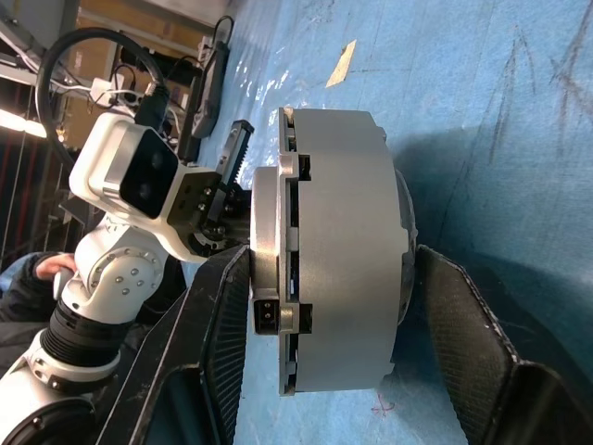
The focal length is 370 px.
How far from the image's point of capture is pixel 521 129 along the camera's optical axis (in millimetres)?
102

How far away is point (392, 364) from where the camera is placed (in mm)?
99

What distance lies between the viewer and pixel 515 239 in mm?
96

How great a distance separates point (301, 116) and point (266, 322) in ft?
0.222

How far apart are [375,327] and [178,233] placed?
0.154m

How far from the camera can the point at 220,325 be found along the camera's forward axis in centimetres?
6.9

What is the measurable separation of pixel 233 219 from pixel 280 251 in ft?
0.412

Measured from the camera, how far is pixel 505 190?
0.335ft

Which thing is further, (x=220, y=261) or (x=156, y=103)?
(x=156, y=103)

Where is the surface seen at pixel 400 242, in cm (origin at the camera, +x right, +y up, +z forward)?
(2.7, -0.4, 9.1)

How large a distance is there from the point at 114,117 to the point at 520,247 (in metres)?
0.182

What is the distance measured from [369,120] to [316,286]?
62 millimetres

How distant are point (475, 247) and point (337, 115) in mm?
60

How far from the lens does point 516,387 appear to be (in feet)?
0.198

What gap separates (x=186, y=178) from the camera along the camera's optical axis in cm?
21.4

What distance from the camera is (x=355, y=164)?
10.0 centimetres

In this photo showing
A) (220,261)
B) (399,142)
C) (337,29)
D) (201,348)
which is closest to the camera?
(201,348)

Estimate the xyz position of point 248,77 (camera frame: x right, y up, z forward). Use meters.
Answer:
(-0.060, 0.198, 0.480)

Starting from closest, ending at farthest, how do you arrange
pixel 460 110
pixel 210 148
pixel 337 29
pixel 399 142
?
pixel 460 110 < pixel 399 142 < pixel 337 29 < pixel 210 148

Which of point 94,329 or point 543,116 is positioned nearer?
point 543,116

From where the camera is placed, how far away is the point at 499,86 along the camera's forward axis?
0.112 m

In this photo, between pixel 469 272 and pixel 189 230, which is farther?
pixel 189 230

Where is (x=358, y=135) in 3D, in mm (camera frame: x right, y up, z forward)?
(20, 28, 111)
